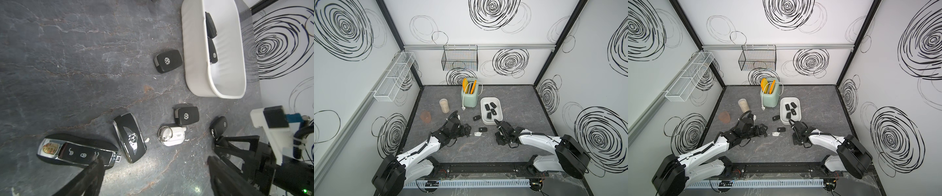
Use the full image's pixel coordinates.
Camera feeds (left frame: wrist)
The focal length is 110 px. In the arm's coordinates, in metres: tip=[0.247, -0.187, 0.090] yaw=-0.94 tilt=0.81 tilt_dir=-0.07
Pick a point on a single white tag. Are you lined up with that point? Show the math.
Single white tag: pixel (171, 136)
Where the gripper would land, going straight down: (128, 143)
Offset right in the image ≈ 0.076 m
Offset up in the image ≈ 0.000 m
Image right, in the arm's axes = (cos(yaw), sin(yaw)) = (cos(-0.94), sin(-0.94)) = (0.590, -0.808)
Image up, in the arm's axes = (-sin(yaw), cos(yaw)) = (0.808, 0.590)
Move = offset right × image right + offset up × image up = 0.076 × (0.590, -0.808) + 0.000 × (0.808, 0.590) = (0.045, -0.061) m
Target = tip + move = (0.247, -0.187) + (0.045, -0.061) = (0.292, -0.248) m
Length of the move = √(0.045² + (-0.061)²) = 0.076 m
Lined up (within 0.02 m)? 0.076 ≥ 0.02, so no
